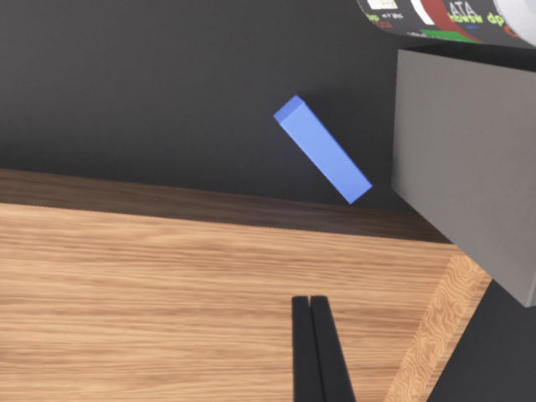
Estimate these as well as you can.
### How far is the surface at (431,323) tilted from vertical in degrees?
0

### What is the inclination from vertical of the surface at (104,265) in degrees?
90

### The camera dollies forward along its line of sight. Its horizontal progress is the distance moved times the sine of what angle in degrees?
28

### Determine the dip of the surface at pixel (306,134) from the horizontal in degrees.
0

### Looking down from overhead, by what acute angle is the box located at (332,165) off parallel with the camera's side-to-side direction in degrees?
49

